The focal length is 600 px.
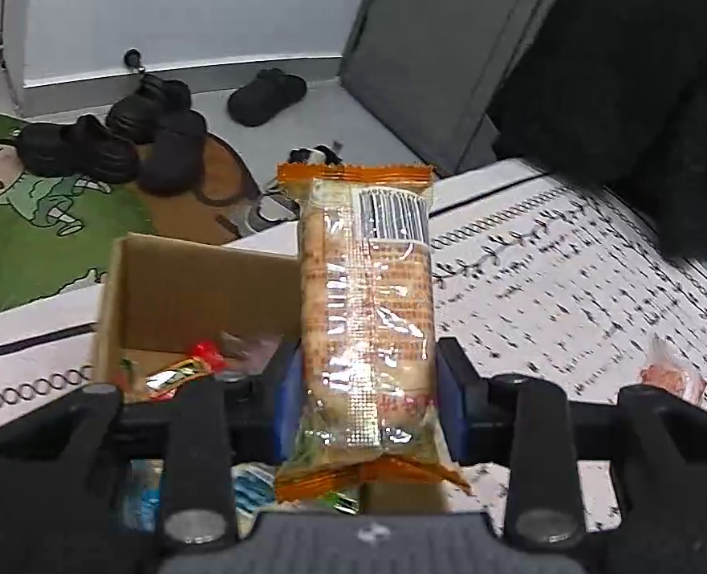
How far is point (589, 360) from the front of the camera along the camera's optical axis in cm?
46.7

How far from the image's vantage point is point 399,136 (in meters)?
1.550

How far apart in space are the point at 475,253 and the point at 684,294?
0.817ft

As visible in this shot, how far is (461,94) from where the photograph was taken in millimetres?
1365

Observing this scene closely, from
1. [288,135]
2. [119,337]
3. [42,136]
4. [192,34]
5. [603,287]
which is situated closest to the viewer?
[119,337]

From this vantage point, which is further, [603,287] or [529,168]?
[529,168]

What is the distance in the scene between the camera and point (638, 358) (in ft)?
1.581

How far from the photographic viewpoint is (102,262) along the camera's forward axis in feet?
3.101

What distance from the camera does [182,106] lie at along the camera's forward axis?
1.251 meters

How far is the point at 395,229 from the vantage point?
0.154 meters

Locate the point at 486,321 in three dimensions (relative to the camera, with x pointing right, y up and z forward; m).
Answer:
(0.107, -0.029, 0.473)

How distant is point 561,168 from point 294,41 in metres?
1.066

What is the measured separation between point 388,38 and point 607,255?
3.716 ft

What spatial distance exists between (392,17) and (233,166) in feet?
2.041

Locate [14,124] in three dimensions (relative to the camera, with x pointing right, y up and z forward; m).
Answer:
(-0.729, 0.324, 1.092)

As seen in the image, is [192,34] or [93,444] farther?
[192,34]

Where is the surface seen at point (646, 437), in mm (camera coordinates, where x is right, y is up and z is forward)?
(44, -24, 81)

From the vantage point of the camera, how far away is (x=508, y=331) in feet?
1.541

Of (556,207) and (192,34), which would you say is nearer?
(556,207)

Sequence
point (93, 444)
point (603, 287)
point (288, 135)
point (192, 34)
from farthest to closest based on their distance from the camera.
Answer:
point (288, 135) > point (192, 34) > point (603, 287) > point (93, 444)

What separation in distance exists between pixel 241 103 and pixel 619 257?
3.387ft

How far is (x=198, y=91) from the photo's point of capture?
4.542 feet

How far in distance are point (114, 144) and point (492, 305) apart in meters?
0.865
